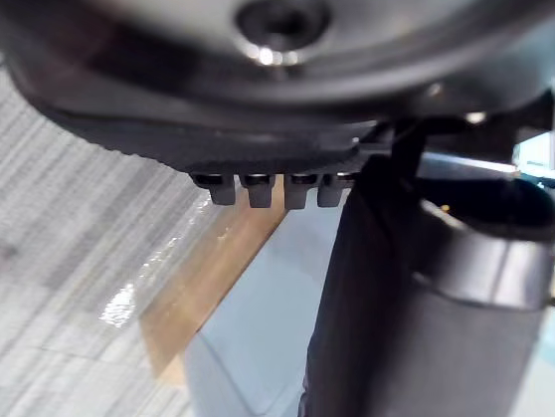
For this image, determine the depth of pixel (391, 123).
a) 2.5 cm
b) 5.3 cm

b)

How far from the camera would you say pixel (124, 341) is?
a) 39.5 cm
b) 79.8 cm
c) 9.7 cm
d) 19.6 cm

b)

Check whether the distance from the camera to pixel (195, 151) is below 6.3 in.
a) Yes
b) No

a)

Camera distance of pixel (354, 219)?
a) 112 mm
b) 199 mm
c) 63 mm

c)

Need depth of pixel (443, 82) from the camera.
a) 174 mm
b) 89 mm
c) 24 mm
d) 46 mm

d)

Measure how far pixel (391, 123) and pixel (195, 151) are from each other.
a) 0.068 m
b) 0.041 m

b)

